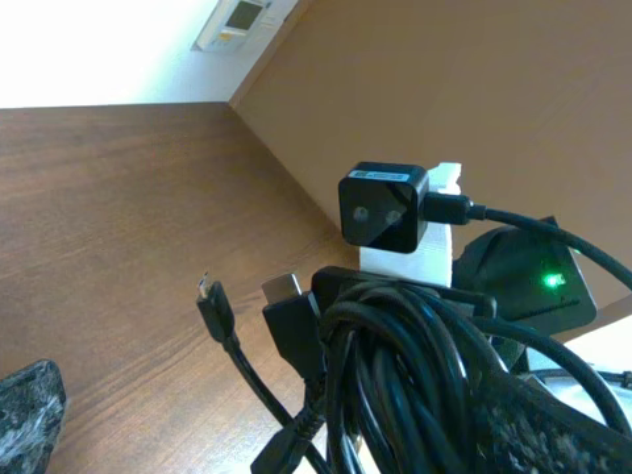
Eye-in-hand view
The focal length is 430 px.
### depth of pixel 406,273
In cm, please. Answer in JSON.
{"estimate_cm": 25.0}

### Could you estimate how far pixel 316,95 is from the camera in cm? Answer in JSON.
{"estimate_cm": 94.0}

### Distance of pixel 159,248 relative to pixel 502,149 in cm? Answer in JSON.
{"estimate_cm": 63.8}

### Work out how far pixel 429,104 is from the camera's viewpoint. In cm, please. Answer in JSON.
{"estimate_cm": 85.5}

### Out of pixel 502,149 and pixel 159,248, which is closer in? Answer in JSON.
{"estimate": "pixel 159,248"}

